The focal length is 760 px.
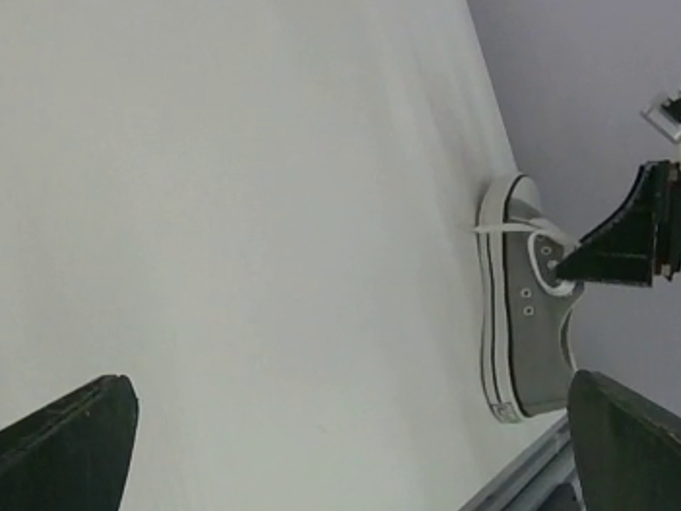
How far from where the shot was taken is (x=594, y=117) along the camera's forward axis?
0.876 meters

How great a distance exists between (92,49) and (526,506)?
492 mm

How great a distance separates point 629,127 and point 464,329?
381 millimetres

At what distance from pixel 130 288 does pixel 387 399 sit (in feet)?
0.704

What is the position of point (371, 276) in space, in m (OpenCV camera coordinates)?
(0.021, 0.015, 0.524)

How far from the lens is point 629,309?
0.872m

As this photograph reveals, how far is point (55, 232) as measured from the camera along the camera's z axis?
31.8 centimetres

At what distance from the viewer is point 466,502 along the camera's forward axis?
21.64 inches

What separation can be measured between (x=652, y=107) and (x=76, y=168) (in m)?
0.488

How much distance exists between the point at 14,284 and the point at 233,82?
0.205 m

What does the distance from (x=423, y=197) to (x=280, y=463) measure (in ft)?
0.989

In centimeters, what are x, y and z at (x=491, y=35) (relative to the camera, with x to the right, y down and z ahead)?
(18.3, -26.5, 92.9)

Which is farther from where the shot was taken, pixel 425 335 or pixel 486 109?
pixel 486 109

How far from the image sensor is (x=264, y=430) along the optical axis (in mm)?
390

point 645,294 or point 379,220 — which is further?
point 645,294

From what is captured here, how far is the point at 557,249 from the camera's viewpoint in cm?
67.3

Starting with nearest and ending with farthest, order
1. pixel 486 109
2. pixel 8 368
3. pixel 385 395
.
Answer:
pixel 8 368
pixel 385 395
pixel 486 109

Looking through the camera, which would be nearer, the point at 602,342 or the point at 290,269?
the point at 290,269

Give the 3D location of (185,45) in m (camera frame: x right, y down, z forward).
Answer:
(-0.086, -0.116, 0.426)

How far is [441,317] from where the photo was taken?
594mm

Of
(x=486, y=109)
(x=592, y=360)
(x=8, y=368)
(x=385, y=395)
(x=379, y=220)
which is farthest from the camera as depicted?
(x=592, y=360)

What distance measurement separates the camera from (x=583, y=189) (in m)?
0.891

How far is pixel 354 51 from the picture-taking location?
0.597 metres
